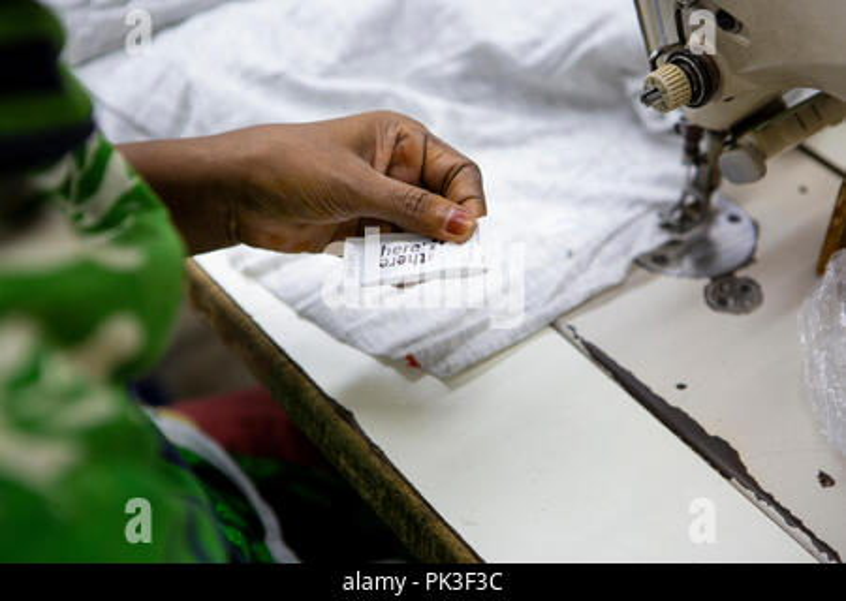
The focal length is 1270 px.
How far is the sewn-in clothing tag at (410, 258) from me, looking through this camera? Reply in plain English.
Looks like 53.7 cm.
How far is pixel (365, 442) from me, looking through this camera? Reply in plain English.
Looks like 55.3 cm.
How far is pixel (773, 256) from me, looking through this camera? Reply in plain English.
Looks like 61.3 cm.
